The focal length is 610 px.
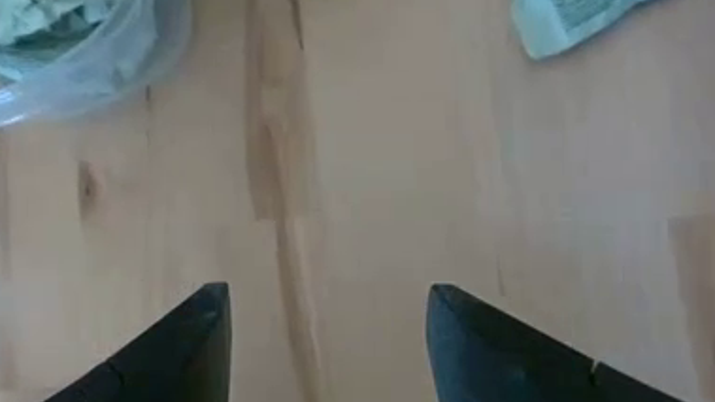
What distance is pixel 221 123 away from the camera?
19.0 cm

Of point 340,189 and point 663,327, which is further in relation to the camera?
point 340,189

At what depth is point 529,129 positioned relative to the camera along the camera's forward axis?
171 mm

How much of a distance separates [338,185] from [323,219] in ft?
0.036

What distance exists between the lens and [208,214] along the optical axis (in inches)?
7.39

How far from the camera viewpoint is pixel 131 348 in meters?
0.076

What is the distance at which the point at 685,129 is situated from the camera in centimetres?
16.3

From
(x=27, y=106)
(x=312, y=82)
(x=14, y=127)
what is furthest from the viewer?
(x=14, y=127)

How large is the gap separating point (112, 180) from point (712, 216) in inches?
6.76

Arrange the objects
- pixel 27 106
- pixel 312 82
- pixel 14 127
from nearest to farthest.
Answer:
pixel 27 106 → pixel 312 82 → pixel 14 127

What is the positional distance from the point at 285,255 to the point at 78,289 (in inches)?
2.93

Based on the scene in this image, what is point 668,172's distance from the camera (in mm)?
163

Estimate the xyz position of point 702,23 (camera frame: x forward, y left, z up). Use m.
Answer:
(0.165, -0.085, 0.044)

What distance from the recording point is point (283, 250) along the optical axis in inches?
7.14

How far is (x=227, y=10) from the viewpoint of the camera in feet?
0.638

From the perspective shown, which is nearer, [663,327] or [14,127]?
[663,327]

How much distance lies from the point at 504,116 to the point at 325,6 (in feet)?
0.207

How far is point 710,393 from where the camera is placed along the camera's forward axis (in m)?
0.155

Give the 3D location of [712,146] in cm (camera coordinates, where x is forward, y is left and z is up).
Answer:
(16.1, -8.6, 1.3)

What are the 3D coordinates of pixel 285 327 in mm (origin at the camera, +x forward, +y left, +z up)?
(178, 22, -37)

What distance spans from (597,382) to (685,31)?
125 millimetres

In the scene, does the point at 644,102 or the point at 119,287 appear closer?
the point at 644,102

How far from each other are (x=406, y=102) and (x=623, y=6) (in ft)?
0.193
